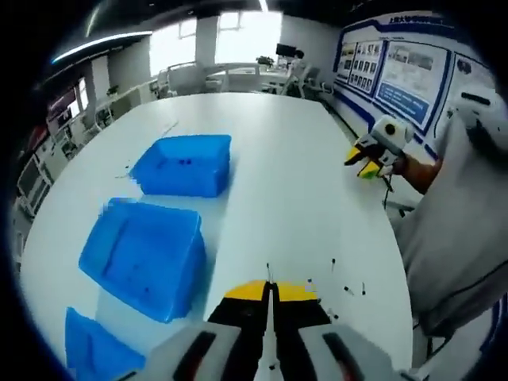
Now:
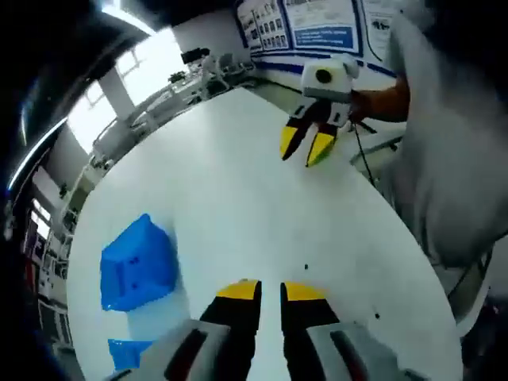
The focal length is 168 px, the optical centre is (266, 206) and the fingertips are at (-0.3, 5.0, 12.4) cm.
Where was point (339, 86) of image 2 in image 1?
[397, 141]
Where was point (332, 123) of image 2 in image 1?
[381, 161]
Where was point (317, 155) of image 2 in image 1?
[366, 171]
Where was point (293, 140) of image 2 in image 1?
[355, 157]
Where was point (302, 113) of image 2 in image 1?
[366, 145]
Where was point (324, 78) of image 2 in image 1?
[389, 130]
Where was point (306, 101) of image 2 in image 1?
[370, 139]
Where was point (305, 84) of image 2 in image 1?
[376, 128]
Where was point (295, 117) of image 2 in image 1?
[361, 144]
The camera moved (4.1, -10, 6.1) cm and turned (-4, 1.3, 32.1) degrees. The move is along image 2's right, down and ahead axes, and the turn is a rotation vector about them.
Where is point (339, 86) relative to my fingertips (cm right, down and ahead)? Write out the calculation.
In image 1: (397, 141)
Lens distortion: too large to triangulate
Depth by eye ≈ 17.4 cm
Right of the camera ≈ 10.3 cm
Down from the camera ≈ -17.0 cm
From the fingertips = (right, down, depth) - fingertips = (10.3, -17.0, 17.4) - (-0.3, 5.0, 12.4) = (10.6, -22.0, 5.0) cm
Between the fingers? no
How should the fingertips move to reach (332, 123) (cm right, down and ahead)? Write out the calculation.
In image 1: (381, 161)
Lens distortion: too large to triangulate
Depth by eye ≈ 19.0 cm
Right of the camera ≈ 8.7 cm
Down from the camera ≈ -11.0 cm
From the fingertips = (right, down, depth) - fingertips = (8.7, -11.0, 19.0) - (-0.3, 5.0, 12.4) = (9.0, -16.0, 6.6) cm
Between the fingers? no
